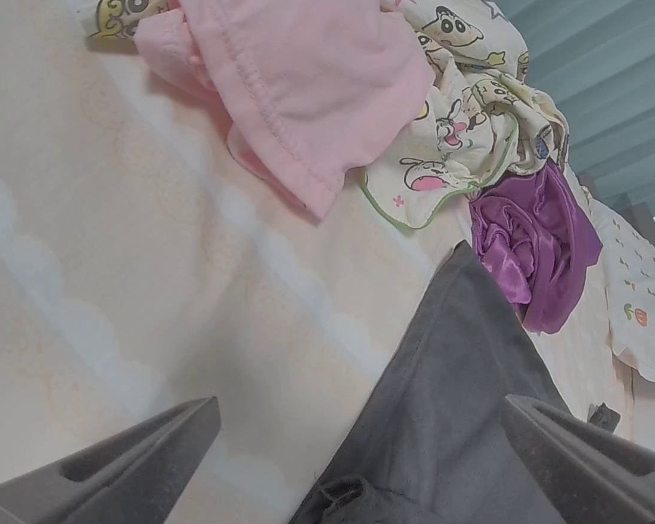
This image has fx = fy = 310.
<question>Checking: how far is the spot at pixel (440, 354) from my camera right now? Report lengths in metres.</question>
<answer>0.176 metres</answer>
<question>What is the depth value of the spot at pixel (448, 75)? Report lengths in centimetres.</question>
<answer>15.9 centimetres</answer>
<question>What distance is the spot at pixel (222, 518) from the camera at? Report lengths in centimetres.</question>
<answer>9.5 centimetres</answer>
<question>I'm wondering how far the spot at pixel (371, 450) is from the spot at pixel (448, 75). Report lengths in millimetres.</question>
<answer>212 millimetres</answer>
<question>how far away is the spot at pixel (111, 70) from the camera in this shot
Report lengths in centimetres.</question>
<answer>11.3 centimetres</answer>
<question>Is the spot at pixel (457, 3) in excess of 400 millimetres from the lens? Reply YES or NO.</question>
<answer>NO</answer>
